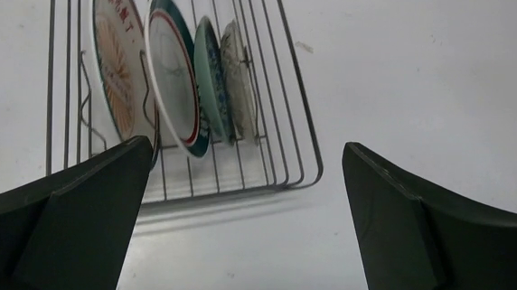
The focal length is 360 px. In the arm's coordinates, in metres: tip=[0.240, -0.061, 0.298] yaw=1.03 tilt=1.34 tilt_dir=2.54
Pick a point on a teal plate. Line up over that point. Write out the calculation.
Teal plate: at (210, 76)
Where the gripper would land: (188, 228)
Error right in the picture ≈ -0.003 m
Error up in the picture ≈ 0.120 m
Picture right, in the arm's axes = (cos(yaw), sin(yaw)) = (cos(1.03), sin(1.03)) = (0.515, 0.857)
Picture up, in the arm's axes = (-sin(yaw), cos(yaw)) = (-0.857, 0.515)
Move = error right × picture right + error up × picture up = -0.003 × (0.515, 0.857) + 0.120 × (-0.857, 0.515) = (-0.104, 0.059) m
Target = tip + move = (0.240, -0.061) + (-0.104, 0.059) = (0.136, -0.002) m
Distance to move = √((-0.104)² + 0.059²) = 0.120 m
Lined up to begin with (within 0.02 m)? 0.120 ≥ 0.02, so no
